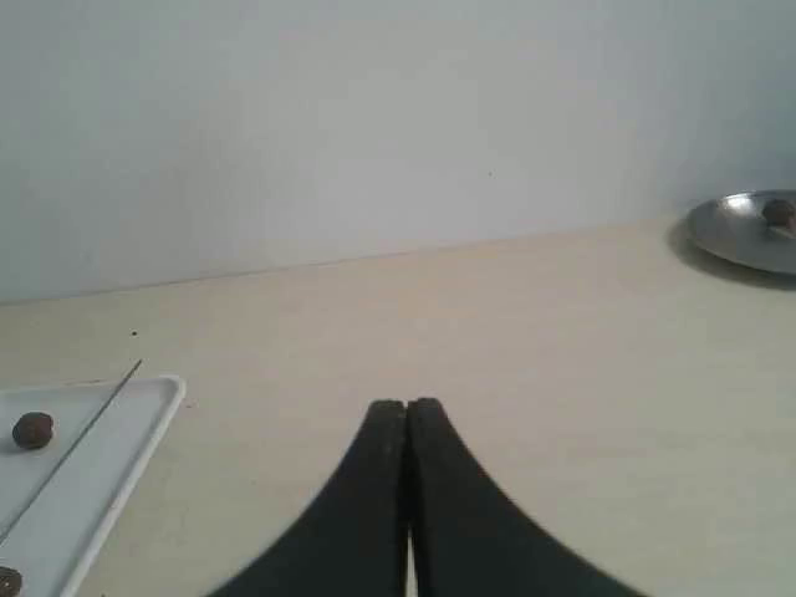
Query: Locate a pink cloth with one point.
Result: I can't see the pink cloth here.
